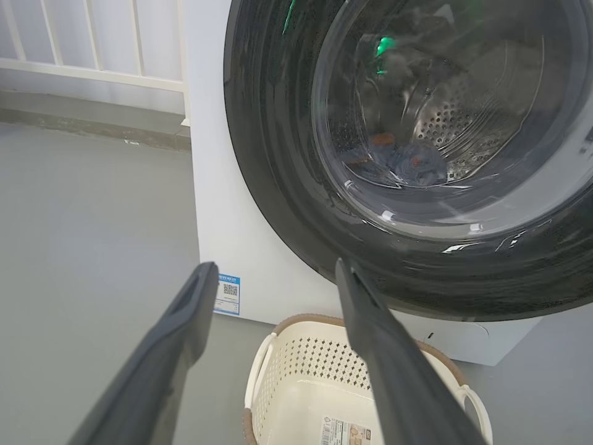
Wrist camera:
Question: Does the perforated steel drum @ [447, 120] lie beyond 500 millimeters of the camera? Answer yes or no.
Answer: no

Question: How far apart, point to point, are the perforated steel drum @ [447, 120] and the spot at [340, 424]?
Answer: approx. 465 millimeters

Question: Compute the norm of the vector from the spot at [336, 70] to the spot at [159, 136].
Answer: approx. 862 millimeters

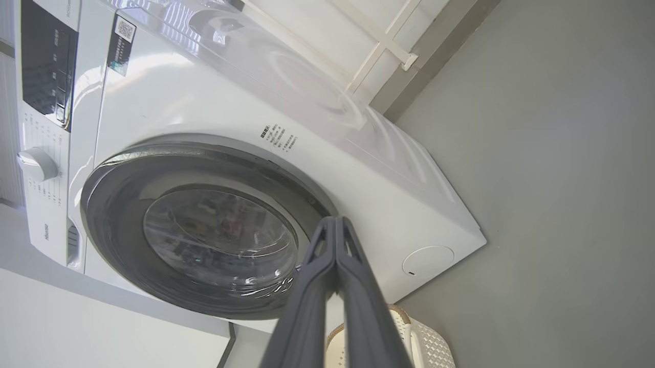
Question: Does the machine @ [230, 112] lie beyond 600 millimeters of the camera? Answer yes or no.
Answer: no

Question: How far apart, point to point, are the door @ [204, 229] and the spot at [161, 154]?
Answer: approx. 219 millimeters

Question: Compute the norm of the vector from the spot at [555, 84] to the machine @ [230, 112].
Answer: approx. 663 millimeters

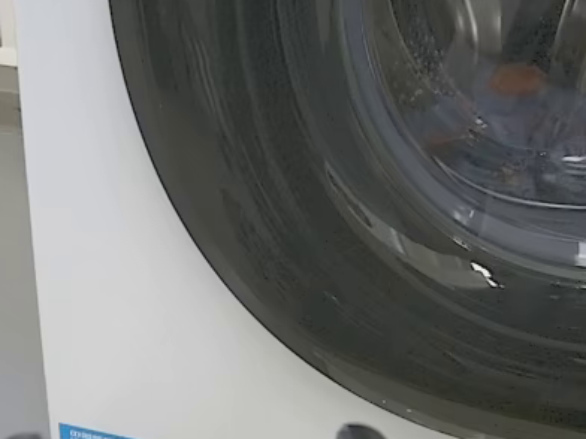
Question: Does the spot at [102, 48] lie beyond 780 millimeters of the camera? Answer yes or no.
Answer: no

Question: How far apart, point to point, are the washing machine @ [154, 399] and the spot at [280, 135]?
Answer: approx. 208 millimeters

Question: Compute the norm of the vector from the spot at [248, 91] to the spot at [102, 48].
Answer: approx. 74 millimeters

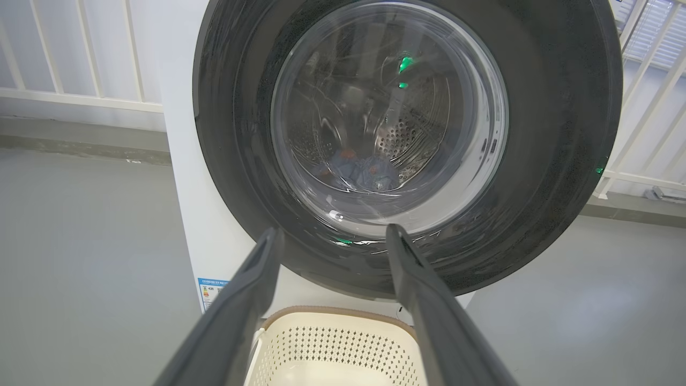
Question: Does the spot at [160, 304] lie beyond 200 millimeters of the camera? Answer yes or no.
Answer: yes

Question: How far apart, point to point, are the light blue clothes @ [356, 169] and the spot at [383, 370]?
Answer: approx. 385 millimeters

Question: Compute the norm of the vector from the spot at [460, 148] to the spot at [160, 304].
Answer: approx. 679 millimeters

